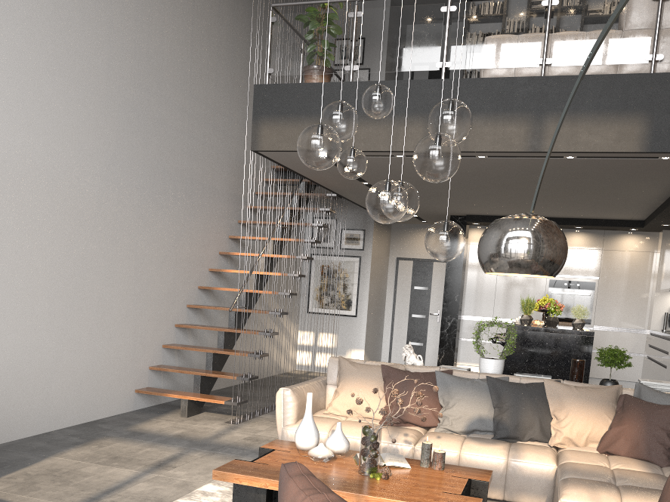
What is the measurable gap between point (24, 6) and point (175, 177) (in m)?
2.36

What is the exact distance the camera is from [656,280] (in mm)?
9414

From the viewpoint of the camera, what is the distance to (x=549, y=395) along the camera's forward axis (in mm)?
4867

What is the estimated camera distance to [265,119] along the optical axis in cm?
650

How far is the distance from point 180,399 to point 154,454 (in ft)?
8.31

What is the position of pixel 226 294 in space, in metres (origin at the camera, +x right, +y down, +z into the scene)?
(-1.41, 0.56, 8.66)

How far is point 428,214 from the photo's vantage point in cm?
1045

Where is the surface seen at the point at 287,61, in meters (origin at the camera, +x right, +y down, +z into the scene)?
(-0.44, -1.72, 6.56)

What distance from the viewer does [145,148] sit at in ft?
22.8

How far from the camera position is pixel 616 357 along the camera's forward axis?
17.3 feet

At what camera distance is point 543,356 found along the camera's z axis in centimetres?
703

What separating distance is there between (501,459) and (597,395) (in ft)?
3.18

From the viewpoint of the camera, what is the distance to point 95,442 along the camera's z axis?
209 inches

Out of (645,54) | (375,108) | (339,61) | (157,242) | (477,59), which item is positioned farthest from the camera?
(157,242)

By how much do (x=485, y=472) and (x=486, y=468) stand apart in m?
0.54

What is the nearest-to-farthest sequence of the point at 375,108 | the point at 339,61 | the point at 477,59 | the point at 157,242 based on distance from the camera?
the point at 375,108
the point at 477,59
the point at 339,61
the point at 157,242

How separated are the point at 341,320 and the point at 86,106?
5.84m

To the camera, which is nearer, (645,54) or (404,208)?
(404,208)

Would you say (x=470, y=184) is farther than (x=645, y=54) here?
Yes

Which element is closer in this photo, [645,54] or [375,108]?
[375,108]

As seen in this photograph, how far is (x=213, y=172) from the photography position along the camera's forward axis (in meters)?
8.27

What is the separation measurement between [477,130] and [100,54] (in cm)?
339

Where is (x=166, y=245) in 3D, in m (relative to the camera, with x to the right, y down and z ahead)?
(-1.83, -0.05, 7.31)
